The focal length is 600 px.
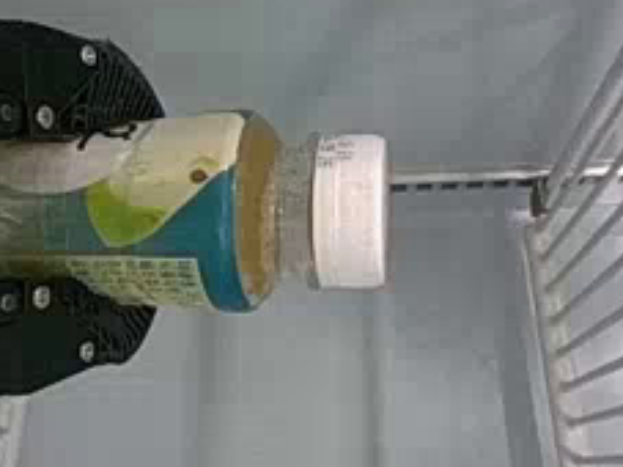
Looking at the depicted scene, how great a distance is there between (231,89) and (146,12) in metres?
0.052

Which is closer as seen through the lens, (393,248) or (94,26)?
(94,26)

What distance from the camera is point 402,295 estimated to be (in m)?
0.343

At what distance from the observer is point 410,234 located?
34.9 centimetres

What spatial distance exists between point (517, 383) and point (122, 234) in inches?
9.94

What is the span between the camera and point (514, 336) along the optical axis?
334 millimetres

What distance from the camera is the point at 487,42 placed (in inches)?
8.72

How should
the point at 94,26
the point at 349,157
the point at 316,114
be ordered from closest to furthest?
the point at 349,157
the point at 94,26
the point at 316,114

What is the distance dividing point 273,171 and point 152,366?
0.732 feet

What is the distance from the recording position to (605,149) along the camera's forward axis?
0.959 feet

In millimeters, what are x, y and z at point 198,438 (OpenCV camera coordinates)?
(-60, 110, 330)

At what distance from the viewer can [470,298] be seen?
34.0 cm

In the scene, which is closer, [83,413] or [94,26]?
[94,26]

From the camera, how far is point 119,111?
167 mm

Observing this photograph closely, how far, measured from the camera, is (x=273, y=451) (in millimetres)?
325

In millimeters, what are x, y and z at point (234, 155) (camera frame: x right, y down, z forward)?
(-18, -19, 144)

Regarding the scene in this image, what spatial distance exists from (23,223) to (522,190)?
0.261 m

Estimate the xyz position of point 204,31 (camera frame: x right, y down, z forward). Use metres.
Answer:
(-0.039, -0.074, 0.218)

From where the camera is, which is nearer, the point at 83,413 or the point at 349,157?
the point at 349,157

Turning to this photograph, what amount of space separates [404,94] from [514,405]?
0.600 feet

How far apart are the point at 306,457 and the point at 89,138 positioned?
0.227 meters

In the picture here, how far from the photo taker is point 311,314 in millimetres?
343

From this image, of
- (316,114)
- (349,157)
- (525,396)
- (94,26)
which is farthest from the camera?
(525,396)
